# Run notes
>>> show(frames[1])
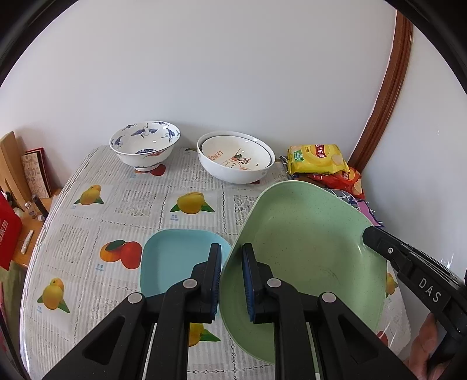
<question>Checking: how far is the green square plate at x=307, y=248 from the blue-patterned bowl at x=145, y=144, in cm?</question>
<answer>47.7 cm</answer>
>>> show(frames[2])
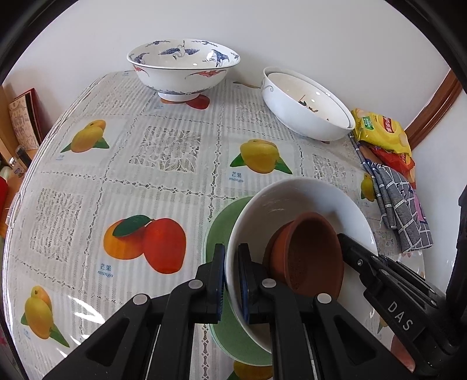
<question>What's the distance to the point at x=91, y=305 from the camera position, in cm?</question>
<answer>10.9 cm</answer>
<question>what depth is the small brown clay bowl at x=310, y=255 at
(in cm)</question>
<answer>12.5 cm</answer>
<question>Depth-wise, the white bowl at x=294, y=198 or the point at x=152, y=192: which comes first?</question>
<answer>the white bowl at x=294, y=198</answer>
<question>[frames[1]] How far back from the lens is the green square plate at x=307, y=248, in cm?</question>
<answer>14.1 cm</answer>
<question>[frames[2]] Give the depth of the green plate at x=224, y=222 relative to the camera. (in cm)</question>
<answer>13.4 cm</answer>
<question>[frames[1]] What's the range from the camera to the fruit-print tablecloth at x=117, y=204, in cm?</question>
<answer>32.3 cm</answer>
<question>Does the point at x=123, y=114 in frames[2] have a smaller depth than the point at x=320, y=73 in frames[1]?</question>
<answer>yes</answer>
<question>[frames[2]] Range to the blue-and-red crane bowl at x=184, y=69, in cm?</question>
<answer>16.7 cm</answer>
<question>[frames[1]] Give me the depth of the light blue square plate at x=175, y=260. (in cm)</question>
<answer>26.5 cm</answer>
